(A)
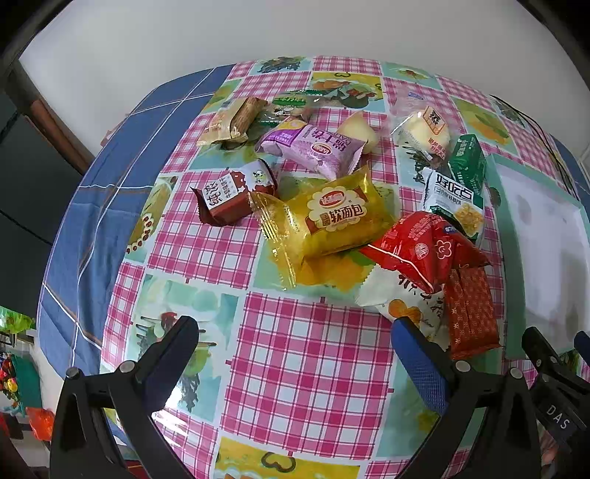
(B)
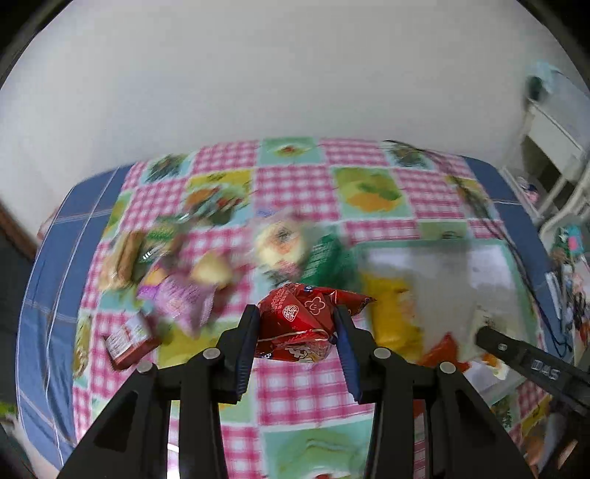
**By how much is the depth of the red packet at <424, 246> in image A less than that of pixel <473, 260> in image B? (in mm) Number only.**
159

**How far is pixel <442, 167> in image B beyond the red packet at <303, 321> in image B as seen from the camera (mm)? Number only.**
291

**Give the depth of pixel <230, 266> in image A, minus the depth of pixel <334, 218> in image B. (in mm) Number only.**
-119

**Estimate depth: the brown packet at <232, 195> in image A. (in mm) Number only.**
190

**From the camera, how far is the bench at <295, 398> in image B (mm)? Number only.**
195

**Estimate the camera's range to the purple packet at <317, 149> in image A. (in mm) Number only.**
185

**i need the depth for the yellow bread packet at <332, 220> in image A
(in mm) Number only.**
142

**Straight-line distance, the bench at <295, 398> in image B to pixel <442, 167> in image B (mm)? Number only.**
500

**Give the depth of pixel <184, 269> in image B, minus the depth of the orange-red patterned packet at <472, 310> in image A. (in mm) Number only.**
144

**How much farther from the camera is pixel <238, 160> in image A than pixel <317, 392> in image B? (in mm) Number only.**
39

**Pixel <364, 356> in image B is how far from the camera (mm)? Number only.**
79

